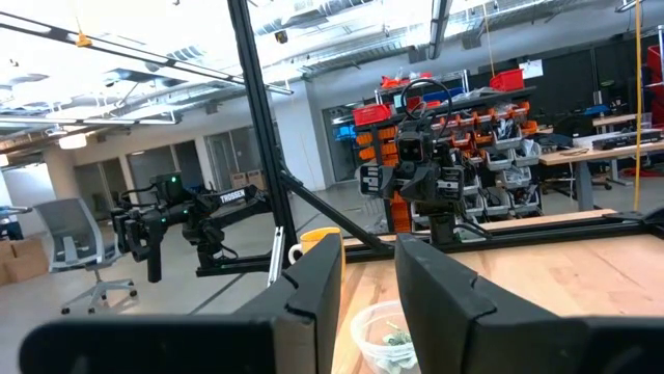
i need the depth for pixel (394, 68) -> 17.5 feet
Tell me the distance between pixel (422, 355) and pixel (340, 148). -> 18.1 feet
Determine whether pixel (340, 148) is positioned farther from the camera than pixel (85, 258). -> Yes
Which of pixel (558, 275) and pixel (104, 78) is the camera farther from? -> Pixel (104, 78)
